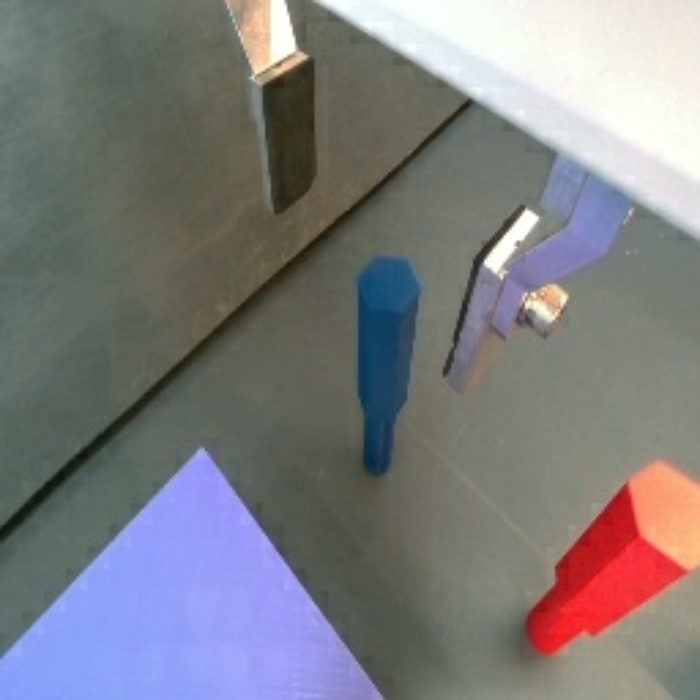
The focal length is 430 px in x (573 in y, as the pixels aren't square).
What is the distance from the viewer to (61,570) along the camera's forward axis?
20.9 centimetres

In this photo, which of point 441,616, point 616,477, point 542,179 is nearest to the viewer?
point 441,616

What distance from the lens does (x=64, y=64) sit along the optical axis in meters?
0.22

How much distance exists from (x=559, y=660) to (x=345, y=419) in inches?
5.17

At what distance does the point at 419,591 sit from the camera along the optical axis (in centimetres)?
19.9

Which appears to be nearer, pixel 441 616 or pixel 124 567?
pixel 124 567

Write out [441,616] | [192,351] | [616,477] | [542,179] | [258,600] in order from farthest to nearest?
[542,179] → [192,351] → [616,477] → [441,616] → [258,600]

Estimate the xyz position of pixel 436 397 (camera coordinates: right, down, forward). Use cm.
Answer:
(5.5, 2.0, 24.9)

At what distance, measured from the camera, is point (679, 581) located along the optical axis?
0.648 ft

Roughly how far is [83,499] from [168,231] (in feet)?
0.40

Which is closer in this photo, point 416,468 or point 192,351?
point 416,468

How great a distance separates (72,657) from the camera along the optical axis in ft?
0.46

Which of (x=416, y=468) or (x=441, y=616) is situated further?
(x=416, y=468)

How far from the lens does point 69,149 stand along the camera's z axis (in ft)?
0.74

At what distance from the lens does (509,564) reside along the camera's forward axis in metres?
0.20

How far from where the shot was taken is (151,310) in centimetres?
24.7

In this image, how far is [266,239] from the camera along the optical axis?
0.934ft

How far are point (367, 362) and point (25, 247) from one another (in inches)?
7.19

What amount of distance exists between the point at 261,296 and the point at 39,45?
15.3 centimetres

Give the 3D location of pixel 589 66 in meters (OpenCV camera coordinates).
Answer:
(0.036, -0.032, 0.062)

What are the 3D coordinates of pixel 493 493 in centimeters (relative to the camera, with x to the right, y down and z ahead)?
(7.8, 5.4, 22.0)

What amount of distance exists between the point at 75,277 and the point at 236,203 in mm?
98
